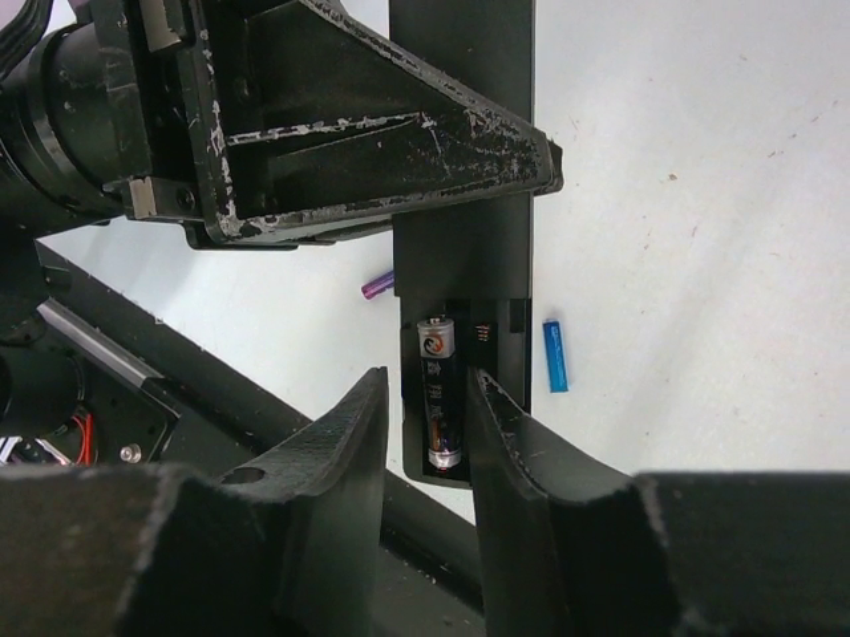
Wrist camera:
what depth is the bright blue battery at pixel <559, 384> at approx. 31.7 centimetres
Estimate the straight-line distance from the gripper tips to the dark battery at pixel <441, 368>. approx. 0.6 centimetres
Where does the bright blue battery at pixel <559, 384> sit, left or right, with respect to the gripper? right
